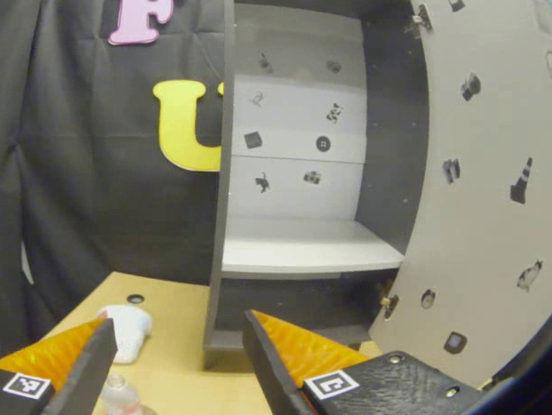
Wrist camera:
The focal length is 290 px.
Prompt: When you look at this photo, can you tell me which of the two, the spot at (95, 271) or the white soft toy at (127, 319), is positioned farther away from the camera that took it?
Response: spot at (95, 271)

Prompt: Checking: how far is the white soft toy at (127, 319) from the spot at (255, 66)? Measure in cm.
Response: 78.2

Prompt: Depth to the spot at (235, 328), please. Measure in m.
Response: 0.592

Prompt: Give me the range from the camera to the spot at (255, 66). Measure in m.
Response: 0.652

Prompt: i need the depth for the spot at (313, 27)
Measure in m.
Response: 0.643

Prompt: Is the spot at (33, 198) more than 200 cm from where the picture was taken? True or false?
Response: false

